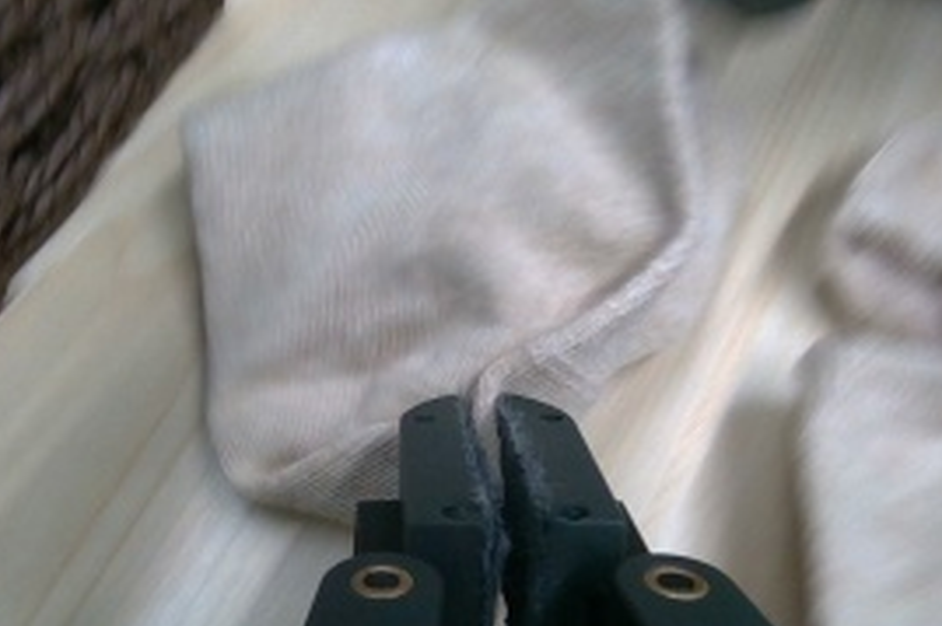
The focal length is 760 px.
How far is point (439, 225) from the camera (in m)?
0.104
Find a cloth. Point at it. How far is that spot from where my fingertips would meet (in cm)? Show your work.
Where the fingertips would meet: at (478, 463), depth ~ 11.4 cm
Cloth: at (446, 187), depth ~ 10.7 cm
Forward = object depth - fingertip depth = 10.7 - 11.4 = -0.7 cm
Right of the fingertips ~ -0.5 cm
Down from the fingertips ~ -3.9 cm
Straight-line distance = sqrt(forward**2 + right**2 + down**2) = sqrt((-0.7)**2 + (-0.5)**2 + (-3.9)**2) = 4.0 cm
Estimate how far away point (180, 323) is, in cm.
13.1
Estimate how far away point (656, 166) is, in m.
0.105
